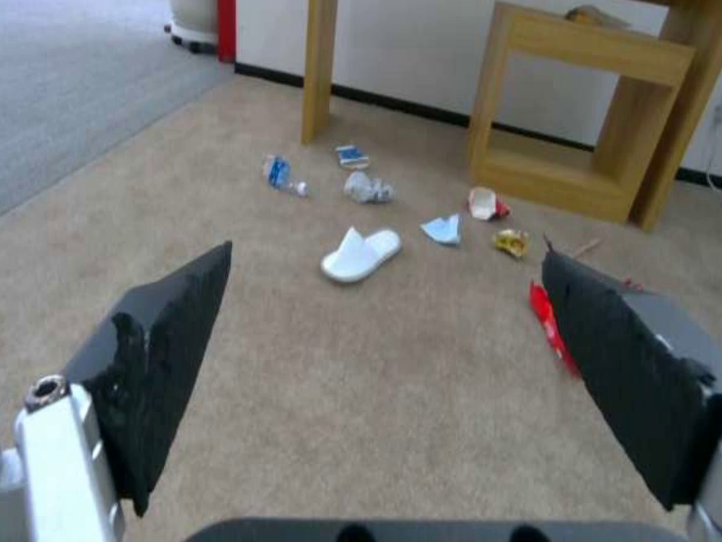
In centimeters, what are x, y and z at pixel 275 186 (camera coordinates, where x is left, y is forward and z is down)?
(27.3, 126.0, -20.3)

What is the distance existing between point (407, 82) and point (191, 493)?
178.1cm

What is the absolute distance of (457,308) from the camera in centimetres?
97.3

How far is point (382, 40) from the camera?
1946mm

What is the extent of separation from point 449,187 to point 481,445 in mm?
891

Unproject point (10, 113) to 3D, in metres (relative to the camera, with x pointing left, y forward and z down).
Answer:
(1.245, 1.372, -0.420)

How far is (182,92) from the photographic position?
177.2 cm

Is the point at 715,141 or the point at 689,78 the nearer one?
the point at 689,78

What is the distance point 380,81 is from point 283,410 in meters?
1.617

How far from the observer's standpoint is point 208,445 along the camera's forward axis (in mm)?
632

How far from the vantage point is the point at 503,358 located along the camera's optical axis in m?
0.872

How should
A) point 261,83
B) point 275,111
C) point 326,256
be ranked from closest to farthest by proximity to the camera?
point 326,256, point 275,111, point 261,83

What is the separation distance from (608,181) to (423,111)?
88.7cm

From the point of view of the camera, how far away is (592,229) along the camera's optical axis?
54.80 inches

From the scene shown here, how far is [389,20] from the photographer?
6.268 feet

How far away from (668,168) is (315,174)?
1228mm

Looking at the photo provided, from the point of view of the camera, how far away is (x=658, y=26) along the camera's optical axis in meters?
1.756

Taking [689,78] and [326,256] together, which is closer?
[326,256]

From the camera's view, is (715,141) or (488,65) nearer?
(488,65)

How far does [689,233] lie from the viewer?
59.32 inches

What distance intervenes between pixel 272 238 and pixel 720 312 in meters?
1.286

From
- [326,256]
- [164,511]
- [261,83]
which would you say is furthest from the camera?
[261,83]

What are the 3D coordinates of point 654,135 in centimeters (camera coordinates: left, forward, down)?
(-101.0, 135.2, -34.9)
